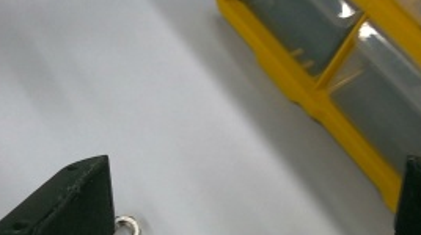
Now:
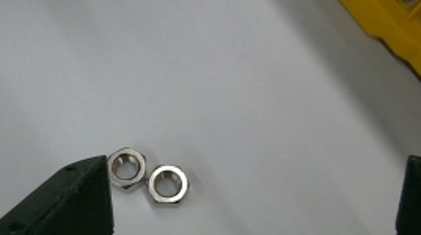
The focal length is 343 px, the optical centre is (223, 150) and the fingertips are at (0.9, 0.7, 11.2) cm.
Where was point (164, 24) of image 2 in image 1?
[120, 98]
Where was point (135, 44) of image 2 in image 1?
[96, 116]
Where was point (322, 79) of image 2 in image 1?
[252, 138]
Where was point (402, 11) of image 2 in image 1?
[311, 82]
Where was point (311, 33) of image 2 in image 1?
[243, 101]
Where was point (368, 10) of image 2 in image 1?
[285, 81]
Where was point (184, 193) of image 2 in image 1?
out of view
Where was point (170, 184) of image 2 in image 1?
[126, 231]
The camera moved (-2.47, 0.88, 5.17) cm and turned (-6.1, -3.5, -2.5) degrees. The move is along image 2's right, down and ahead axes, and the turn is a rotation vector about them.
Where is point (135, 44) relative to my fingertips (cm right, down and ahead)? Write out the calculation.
In image 1: (96, 116)
Lens distortion: small
Without the rotation = (96, 116) rotated by (6.1, 3.5, 2.5) degrees = (120, 75)
Disparity in y = 75 - 44 = 31 px
Pixels from centre = 75 - 150 = -75 px
Depth = (focal length * move down - pixels from centre * move ahead) / disparity = (343 * 0.88 - (-75) * 5.17) / 31 = (301.84 - (-387.75)) / 31 = 689.59 / 31 = 22.2 cm
Right of the camera = (x - centre x) * depth / focal length = (135 - 223) * 22.2 / 343 = -5.7 cm
Down from the camera = (y - centre y) * depth / focal length = (44 - 150) * 22.2 / 343 = -6.9 cm
From the fingertips = (right, down, depth) - fingertips = (-5.7, -6.9, 22.2) - (0.9, 0.7, 11.2) = (-6.6, -7.6, 11.0) cm
Between the fingers? no
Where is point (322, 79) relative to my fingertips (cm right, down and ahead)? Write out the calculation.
In image 1: (252, 138)
Lens distortion: small
Without the rotation = (252, 138) rotated by (6.1, 3.5, 2.5) degrees = (275, 103)
Disparity in x = 275 - 322 = -47 px
Pixels from centre = 275 - 223 = 52 px
Depth = (focal length * move right - pixels from centre * move ahead) / disparity = (343 * (-2.47) - 52 * 5.17) / (-47) = (-847.21 - 268.84) / (-47) = -1116.05 / (-47) = 23.7 cm
Right of the camera = (x - centre x) * depth / focal length = (322 - 223) * 23.7 / 343 = 6.8 cm
Down from the camera = (y - centre y) * depth / focal length = (79 - 150) * 23.7 / 343 = -4.9 cm
From the fingertips = (right, down, depth) - fingertips = (6.8, -4.9, 23.7) - (0.9, 0.7, 11.2) = (5.9, -5.6, 12.5) cm
Between the fingers? no
